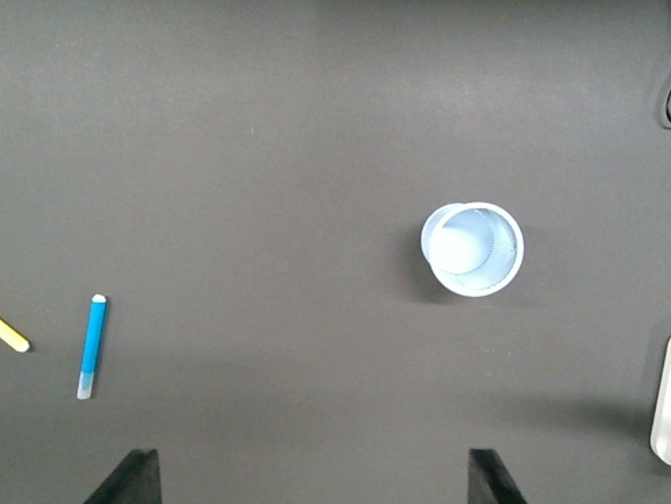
camera to the spot at pixel (328, 115) distance pls
I need it in mm.
~592 mm
camera to the spot at pixel (174, 308) distance pls
I need it in mm.
~631 mm
camera to the spot at pixel (262, 402) distance pls
I need it in mm.
~636 mm
camera to the spot at pixel (350, 493) distance pls
I need it in mm.
~640 mm
camera to the spot at pixel (395, 32) distance pls
I need it in mm.
~578 mm
camera to the spot at pixel (436, 476) distance pls
I need it in mm.
~630 mm
How far does the camera sit from the spot at pixel (317, 339)? I need it in mm.
~622 mm
Please give distance of the spot at pixel (350, 493) from the spot at pixel (328, 115). I need it in mm.
~456 mm
